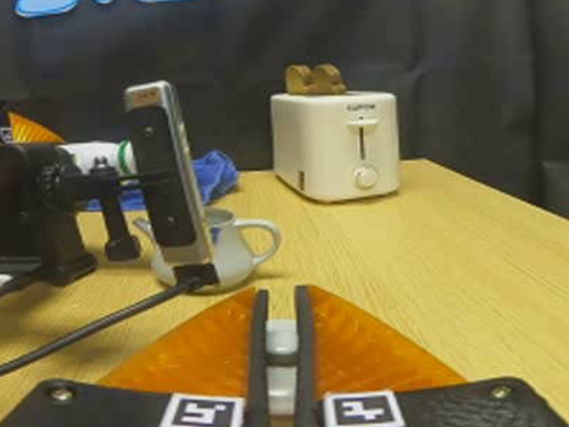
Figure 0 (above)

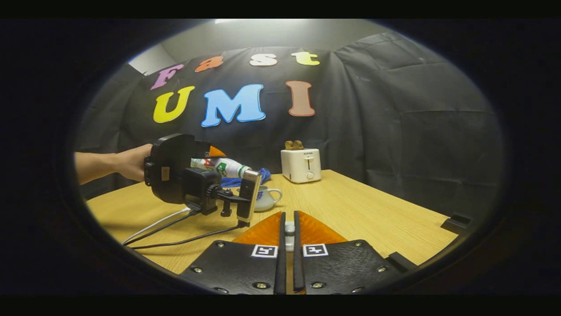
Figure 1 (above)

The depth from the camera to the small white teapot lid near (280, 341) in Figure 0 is 117 millimeters.
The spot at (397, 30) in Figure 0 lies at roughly 745 millimeters from the camera.
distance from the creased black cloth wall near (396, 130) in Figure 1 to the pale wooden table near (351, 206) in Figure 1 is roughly 562 millimeters
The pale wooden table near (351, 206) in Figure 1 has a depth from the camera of 298 millimeters.
